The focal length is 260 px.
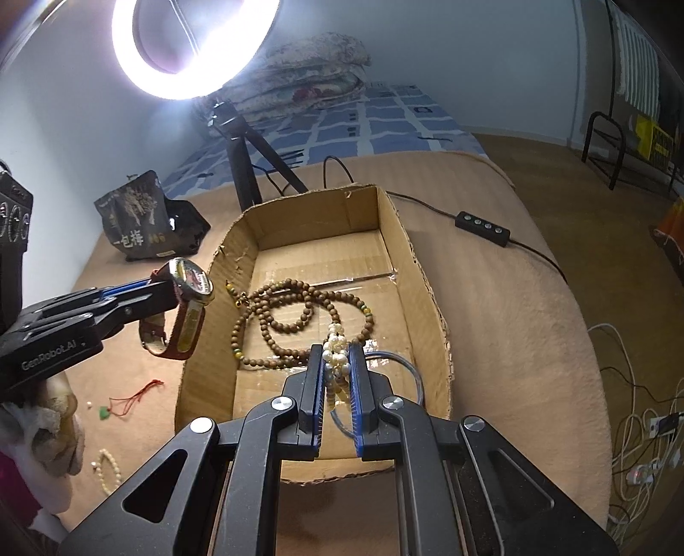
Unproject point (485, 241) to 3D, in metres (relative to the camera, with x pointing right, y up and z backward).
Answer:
(0.174, 0.049, -0.269)

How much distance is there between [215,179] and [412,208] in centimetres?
50.0

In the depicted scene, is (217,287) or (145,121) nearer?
(217,287)

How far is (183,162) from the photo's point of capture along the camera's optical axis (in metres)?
0.867

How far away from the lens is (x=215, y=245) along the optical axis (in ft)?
1.213

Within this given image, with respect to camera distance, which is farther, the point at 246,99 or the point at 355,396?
the point at 246,99

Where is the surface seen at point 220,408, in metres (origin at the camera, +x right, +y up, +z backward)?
(-0.094, -0.101, -0.182)

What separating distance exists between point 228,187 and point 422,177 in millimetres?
390

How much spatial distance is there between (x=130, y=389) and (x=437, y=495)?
1.122ft

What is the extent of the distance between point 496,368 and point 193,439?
0.704 feet

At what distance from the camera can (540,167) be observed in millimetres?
954

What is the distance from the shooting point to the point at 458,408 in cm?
16.9

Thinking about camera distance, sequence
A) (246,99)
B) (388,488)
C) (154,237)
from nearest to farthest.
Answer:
(388,488)
(154,237)
(246,99)

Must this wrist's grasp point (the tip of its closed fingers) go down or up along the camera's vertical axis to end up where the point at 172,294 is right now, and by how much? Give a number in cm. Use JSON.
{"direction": "up", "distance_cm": 3.0}

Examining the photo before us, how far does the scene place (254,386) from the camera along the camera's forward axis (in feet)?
0.680

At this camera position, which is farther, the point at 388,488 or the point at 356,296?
the point at 356,296

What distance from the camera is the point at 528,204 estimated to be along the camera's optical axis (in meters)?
0.794

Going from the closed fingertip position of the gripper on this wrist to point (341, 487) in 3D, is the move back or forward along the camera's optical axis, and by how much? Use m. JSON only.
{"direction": "forward", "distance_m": 0.020}

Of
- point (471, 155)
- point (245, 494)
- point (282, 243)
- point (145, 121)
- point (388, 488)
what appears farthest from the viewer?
point (145, 121)

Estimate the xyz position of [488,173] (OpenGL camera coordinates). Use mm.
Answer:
(262, 192, -369)

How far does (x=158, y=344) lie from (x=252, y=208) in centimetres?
20.0

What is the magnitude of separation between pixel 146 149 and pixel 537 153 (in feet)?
6.242

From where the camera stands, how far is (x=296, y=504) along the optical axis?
143mm

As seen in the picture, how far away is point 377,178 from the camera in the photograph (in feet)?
1.311

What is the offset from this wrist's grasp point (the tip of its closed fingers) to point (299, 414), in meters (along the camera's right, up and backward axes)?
(-0.012, -0.003, 0.056)

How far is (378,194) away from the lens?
27.2cm

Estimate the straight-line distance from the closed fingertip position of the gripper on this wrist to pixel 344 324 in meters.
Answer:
0.104
